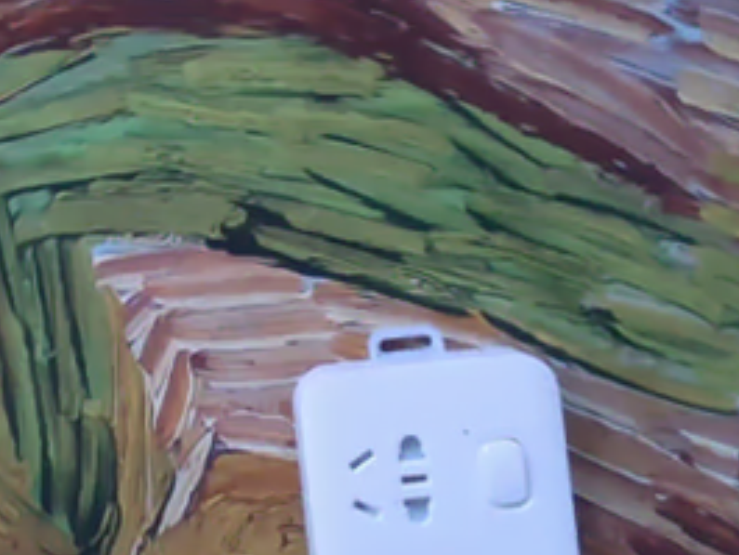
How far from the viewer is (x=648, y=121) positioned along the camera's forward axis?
1.303 ft

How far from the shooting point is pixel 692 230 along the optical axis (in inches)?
15.72

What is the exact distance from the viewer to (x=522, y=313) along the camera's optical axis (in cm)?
39.0

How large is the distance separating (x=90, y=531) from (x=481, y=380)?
0.12m

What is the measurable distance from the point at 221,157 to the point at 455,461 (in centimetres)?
11.3

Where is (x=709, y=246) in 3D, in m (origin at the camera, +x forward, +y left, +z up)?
(0.400, -0.101, 0.009)

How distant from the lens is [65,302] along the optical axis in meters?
0.37

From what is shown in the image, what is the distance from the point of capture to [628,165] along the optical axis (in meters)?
0.40

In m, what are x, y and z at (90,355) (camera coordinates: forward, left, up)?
(0.374, 0.084, -0.024)

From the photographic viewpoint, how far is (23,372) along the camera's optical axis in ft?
1.22

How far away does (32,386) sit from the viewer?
0.37 metres

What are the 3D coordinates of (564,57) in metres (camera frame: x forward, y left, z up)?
(0.394, -0.058, 0.066)

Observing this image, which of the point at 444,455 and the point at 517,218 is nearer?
the point at 444,455

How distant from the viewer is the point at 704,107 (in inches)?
15.74

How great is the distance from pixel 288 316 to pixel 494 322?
0.203 feet

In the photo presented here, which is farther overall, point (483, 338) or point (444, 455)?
point (483, 338)

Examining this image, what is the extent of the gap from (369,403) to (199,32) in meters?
0.12

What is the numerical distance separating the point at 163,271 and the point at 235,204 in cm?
3.0

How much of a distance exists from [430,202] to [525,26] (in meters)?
0.06

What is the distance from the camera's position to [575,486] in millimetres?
394
